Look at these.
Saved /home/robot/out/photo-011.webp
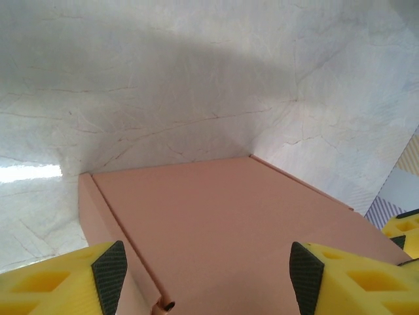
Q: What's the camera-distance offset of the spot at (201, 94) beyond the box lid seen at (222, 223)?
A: 4.1 cm
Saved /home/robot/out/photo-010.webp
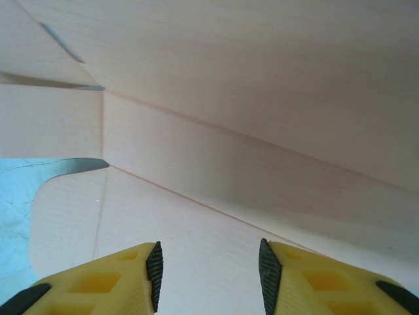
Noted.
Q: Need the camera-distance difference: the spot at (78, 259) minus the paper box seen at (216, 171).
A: 4.6 cm
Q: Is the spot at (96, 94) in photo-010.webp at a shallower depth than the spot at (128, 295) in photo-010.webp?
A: No
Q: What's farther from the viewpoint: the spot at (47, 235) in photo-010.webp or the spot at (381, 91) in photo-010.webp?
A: The spot at (47, 235) in photo-010.webp
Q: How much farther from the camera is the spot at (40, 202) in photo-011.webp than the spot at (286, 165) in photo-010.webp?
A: 4.1 cm
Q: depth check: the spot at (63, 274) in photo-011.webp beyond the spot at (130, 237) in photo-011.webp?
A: No
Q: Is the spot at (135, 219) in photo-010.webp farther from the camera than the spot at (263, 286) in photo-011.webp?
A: Yes
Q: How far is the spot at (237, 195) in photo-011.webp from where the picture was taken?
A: 17.1 cm
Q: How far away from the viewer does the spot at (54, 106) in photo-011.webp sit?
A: 13.0 cm
